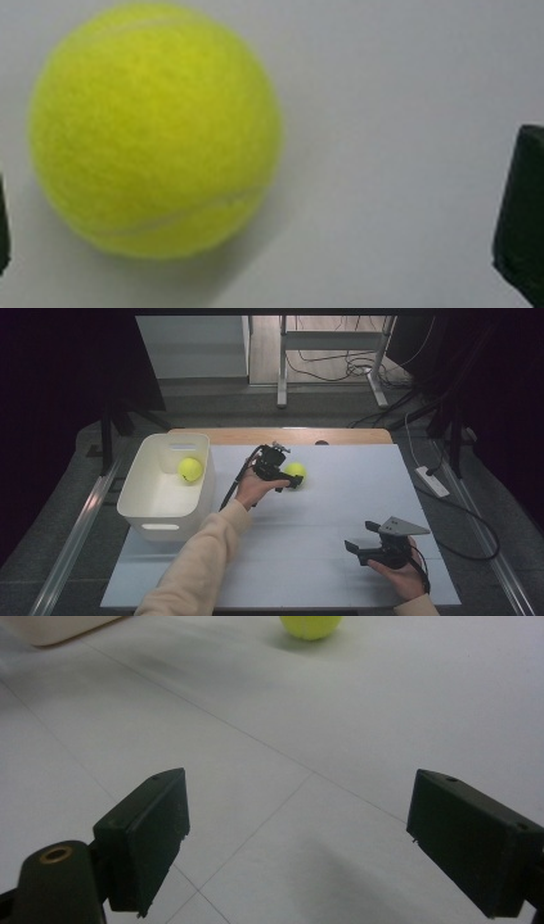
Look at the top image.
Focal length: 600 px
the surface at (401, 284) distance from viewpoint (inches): 8
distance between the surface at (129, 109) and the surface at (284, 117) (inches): 3
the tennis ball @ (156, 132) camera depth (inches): 5
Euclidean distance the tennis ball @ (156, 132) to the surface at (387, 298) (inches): 4
